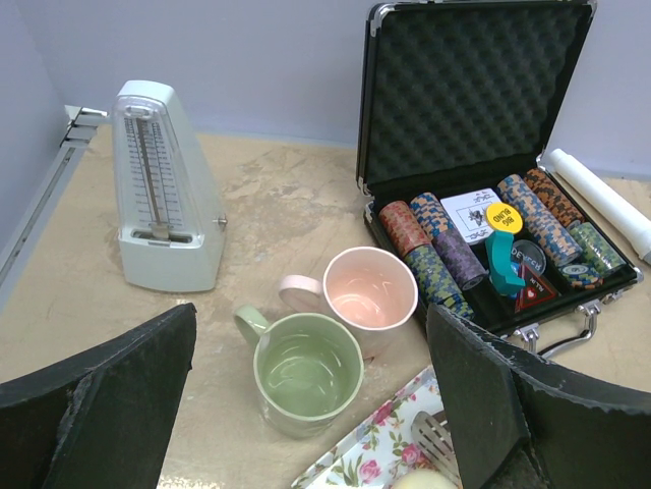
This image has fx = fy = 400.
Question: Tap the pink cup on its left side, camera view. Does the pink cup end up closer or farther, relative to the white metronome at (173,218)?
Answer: Farther

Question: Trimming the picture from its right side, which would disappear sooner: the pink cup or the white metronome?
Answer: The pink cup

